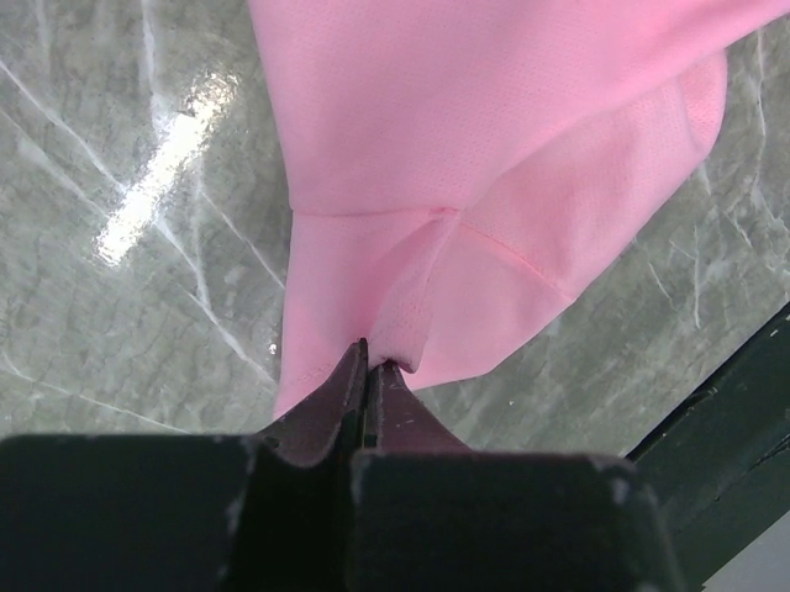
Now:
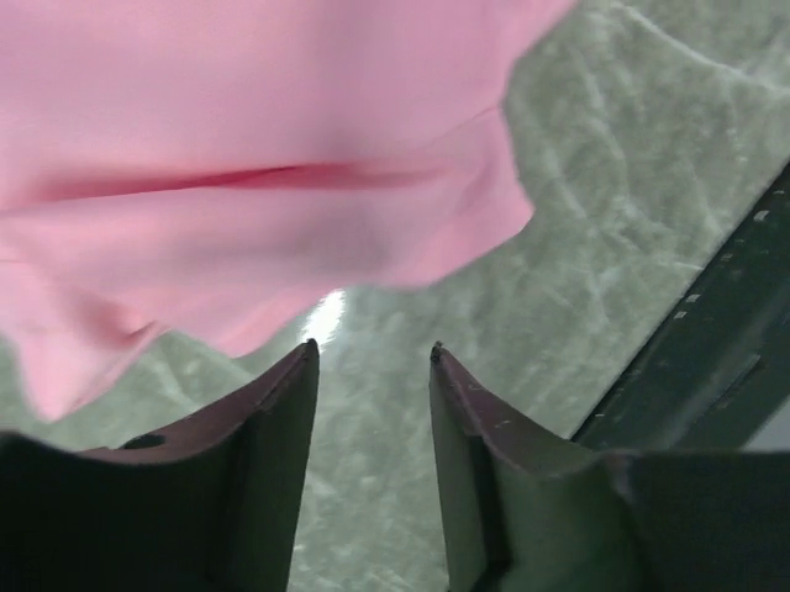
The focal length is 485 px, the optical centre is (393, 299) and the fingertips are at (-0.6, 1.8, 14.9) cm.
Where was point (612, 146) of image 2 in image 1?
[759, 117]
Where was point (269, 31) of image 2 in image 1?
out of view
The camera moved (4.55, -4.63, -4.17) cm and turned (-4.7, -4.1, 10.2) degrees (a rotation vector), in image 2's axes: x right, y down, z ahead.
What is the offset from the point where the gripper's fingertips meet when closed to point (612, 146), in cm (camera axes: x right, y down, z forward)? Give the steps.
Match in image 1: (759, 117)
Lens distortion: small
Without the rotation = (759, 117) rotated by (4.7, 4.1, -10.2) degrees = (787, -15)
Parallax in x = 787 - 612 = 175 px
Pixels from centre = 787 - 393 = 394 px
Depth = (focal length × move right - pixels from centre × move ahead) / parallax = (485 × 4.55 - 394 × (-4.17)) / 175 = (2206.75 - (-1642.98)) / 175 = 3849.73 / 175 = 22.0 cm
Right of the camera ≈ 10.1 cm
Down from the camera ≈ -7.0 cm
From the fingertips = (right, down, depth) - fingertips = (10.1, -7.0, 22.0) - (-0.6, 1.8, 14.9) = (10.7, -8.8, 7.1) cm
Would the fingertips close on that exact spot? no
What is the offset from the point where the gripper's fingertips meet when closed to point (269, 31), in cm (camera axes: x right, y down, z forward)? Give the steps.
Match in image 1: out of view, so can't triangulate
Depth by eye ≈ 16.3 cm
Right of the camera = (x - centre x) × depth / focal length = (269 - 393) × 16.3 / 485 = -4.2 cm
Down from the camera = (y - centre y) × depth / focal length = (31 - 299) × 16.3 / 485 = -9.0 cm
From the fingertips = (right, down, depth) - fingertips = (-4.2, -9.0, 16.3) - (-0.6, 1.8, 14.9) = (-3.6, -10.8, 1.4) cm
Would the fingertips close on that exact spot? no
